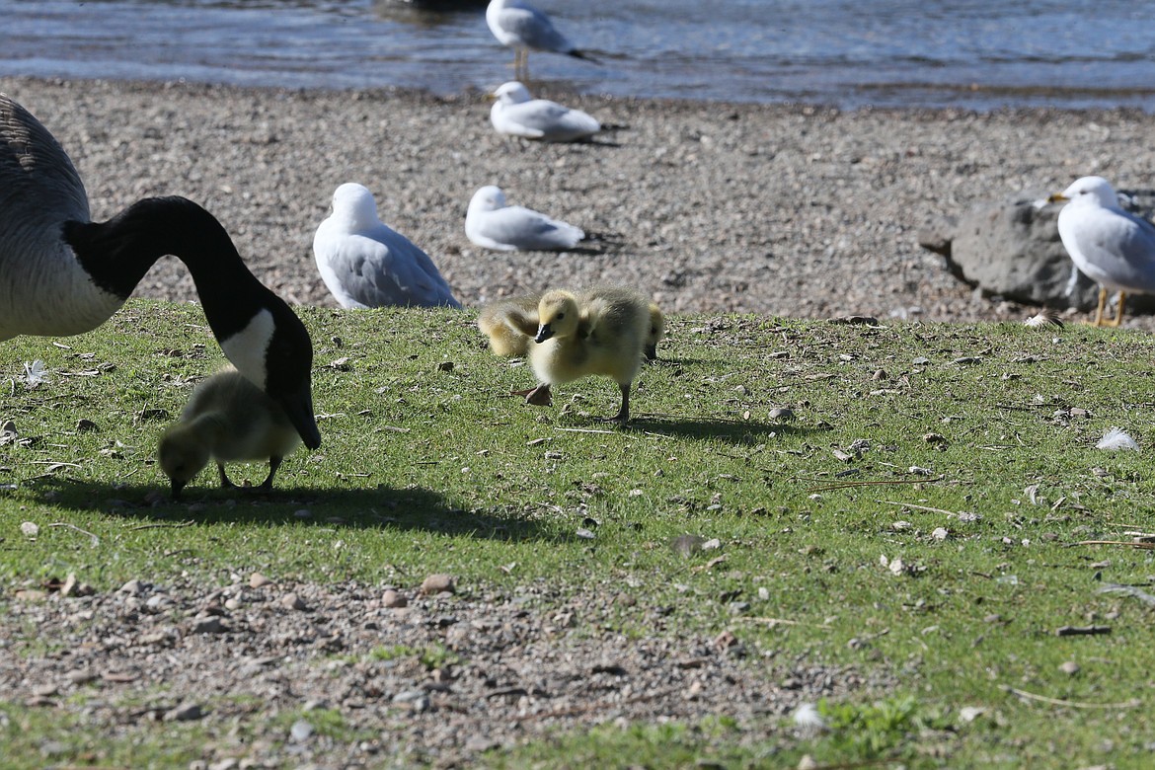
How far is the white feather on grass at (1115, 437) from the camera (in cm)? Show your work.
Opposite edges: (1096, 446), (1138, 447)
True size ≈ 23.1 cm
Apparent size = √((1138 - 1096)² + (447 - 446)²) = 42 px
Focal length ≈ 2560 px
Depth = focal length × true size / apparent size = 2560 × 23.1 / 42 = 1408.0 cm
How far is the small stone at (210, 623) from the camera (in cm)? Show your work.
Opposite edges: (192, 626), (228, 626)
True size ≈ 12.9 cm
Apparent size = 228 - 192 = 36 px
Depth = focal length × true size / apparent size = 2560 × 12.9 / 36 = 917.3 cm
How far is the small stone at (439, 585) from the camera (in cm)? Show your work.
Opposite edges: (420, 585), (454, 582)
True size ≈ 13.3 cm
Apparent size = √((454 - 420)² + (585 - 582)²) = 34 px
Depth = focal length × true size / apparent size = 2560 × 13.3 / 34 = 1001.4 cm
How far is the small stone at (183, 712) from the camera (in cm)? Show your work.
Opposite edges: (163, 717), (202, 712)
True size ≈ 12.3 cm
Apparent size = √((202 - 163)² + (717 - 712)²) = 39 px
Depth = focal length × true size / apparent size = 2560 × 12.3 / 39 = 807.4 cm
